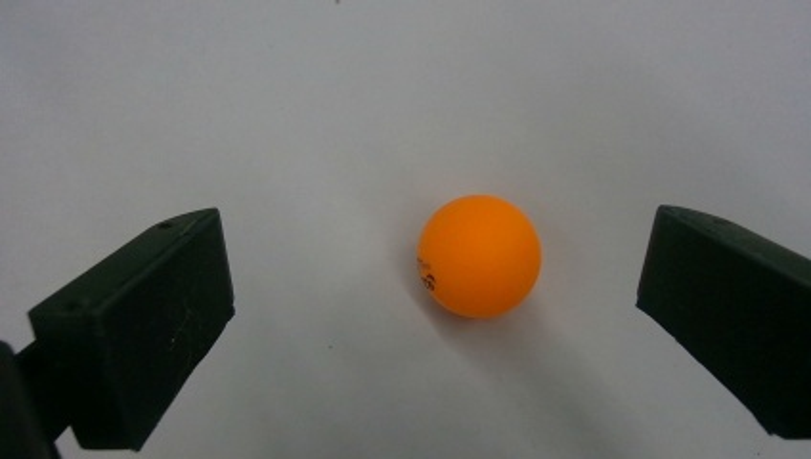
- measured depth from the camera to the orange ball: 5 in.
